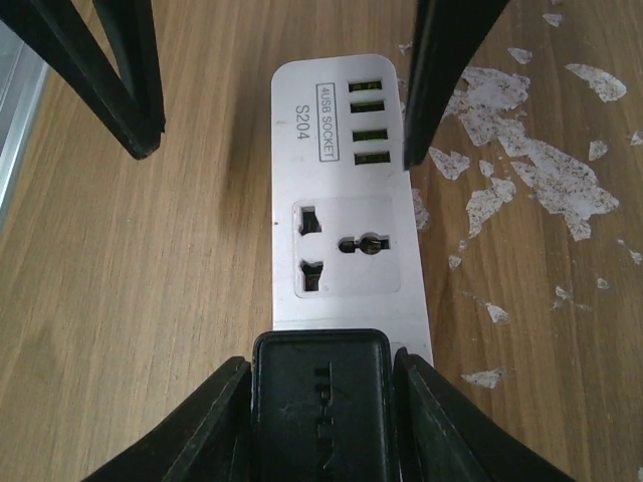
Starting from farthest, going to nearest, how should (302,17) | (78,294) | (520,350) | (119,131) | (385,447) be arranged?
(302,17) → (78,294) → (520,350) → (119,131) → (385,447)

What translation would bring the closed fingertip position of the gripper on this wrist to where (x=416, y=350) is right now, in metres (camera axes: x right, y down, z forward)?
(0.027, 0.000, 0.022)

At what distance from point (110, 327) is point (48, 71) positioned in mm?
145

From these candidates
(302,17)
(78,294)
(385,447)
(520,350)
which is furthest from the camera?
(302,17)

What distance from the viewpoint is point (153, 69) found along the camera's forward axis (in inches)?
5.22

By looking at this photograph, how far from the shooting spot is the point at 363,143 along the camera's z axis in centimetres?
14.1

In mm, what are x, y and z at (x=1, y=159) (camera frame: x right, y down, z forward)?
(-157, -41, 190)

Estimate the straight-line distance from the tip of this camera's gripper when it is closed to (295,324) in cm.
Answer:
2.9

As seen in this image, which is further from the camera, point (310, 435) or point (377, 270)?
point (377, 270)

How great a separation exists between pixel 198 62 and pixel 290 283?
136 millimetres

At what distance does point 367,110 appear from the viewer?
0.482ft

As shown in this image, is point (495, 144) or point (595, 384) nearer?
point (595, 384)

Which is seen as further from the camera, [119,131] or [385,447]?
[119,131]

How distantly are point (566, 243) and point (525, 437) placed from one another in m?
0.075

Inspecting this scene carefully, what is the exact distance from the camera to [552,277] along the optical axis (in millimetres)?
151

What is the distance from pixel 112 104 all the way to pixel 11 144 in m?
0.122

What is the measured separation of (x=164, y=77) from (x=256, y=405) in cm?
18.1

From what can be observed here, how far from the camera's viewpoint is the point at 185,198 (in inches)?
6.87

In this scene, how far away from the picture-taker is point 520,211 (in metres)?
0.160

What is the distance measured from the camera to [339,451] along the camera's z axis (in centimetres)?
6.9

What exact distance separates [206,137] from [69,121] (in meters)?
0.073

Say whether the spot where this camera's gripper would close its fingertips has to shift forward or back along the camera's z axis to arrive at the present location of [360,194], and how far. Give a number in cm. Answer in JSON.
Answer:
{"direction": "forward", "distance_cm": 3.9}

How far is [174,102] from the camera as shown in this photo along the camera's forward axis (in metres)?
0.191

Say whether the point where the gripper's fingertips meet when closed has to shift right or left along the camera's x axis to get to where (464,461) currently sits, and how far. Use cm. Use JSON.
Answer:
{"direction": "right", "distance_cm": 1.8}

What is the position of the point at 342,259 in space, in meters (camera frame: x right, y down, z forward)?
(0.006, 0.006, 0.128)

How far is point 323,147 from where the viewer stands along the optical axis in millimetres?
142

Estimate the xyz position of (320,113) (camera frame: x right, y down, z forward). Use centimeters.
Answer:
(-0.1, -4.8, 14.6)
